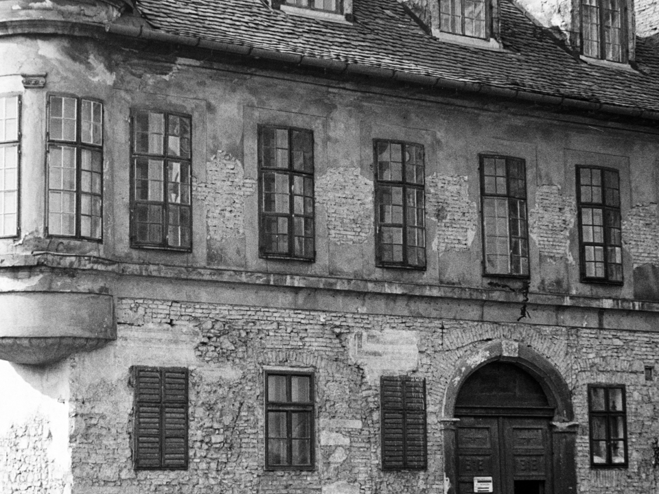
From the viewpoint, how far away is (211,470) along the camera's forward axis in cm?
1918

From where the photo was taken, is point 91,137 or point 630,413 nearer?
point 91,137

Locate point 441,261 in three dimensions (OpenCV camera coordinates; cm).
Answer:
(162, 20, 2179)

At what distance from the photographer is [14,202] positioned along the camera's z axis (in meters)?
18.4

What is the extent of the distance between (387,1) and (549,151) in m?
3.41

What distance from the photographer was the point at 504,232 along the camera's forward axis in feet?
73.9

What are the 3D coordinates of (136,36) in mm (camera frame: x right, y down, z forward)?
(-2445, -2675, 18971)

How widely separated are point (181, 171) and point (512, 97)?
217 inches

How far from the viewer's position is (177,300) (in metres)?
19.3

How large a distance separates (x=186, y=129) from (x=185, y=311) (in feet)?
7.93

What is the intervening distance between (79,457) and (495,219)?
767cm

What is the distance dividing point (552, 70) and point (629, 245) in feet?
9.87

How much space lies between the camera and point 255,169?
2025cm

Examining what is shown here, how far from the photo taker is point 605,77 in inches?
954

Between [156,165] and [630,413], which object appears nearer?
[156,165]

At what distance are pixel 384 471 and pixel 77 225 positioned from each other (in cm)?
562

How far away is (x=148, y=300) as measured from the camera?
748 inches

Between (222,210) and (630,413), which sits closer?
(222,210)

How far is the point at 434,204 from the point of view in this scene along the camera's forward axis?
71.7 feet

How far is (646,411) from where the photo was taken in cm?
2357

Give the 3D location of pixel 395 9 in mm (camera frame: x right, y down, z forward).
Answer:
(1005, -3655, 23155)
